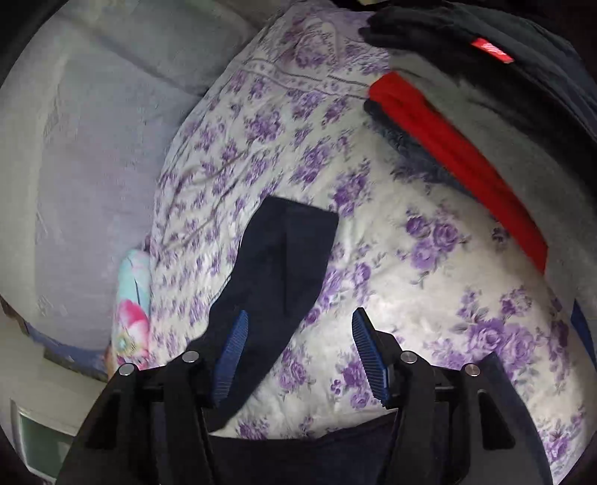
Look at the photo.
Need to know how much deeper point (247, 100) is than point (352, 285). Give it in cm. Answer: ~21.7 centimeters
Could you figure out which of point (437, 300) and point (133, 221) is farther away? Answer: point (133, 221)
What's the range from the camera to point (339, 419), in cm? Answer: ~14.0 centimeters
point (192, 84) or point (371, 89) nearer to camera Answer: point (371, 89)
